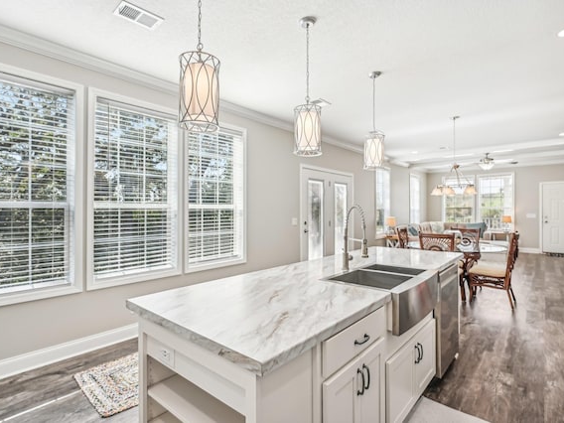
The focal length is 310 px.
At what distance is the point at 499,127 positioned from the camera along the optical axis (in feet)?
17.4

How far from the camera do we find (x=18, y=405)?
2011mm

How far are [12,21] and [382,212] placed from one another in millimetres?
7380

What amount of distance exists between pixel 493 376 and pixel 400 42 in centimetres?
278

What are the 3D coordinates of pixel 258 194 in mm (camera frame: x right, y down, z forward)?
(-335, -247, 4379)

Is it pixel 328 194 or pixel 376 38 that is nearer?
pixel 376 38

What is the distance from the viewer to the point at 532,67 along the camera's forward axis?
3.08 m

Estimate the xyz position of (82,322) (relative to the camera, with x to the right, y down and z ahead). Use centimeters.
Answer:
(-179, 99, 273)

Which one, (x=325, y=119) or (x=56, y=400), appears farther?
(x=325, y=119)

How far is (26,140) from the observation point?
7.96 feet

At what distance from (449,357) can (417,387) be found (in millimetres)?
685

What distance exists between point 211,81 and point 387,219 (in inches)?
269

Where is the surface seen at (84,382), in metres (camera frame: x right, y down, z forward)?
(-1.46, 1.27, 2.26)

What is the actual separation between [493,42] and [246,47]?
6.68 ft

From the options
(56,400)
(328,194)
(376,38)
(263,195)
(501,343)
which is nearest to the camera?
(56,400)

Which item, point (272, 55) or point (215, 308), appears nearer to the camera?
point (215, 308)

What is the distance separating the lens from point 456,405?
2108mm

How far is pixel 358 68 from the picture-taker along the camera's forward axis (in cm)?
305

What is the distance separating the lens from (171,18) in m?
2.20

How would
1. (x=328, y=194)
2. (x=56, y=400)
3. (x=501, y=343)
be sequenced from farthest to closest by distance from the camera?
1. (x=328, y=194)
2. (x=501, y=343)
3. (x=56, y=400)

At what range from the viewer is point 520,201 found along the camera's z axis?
929 centimetres

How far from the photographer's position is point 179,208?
343cm

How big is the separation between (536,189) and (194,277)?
396 inches
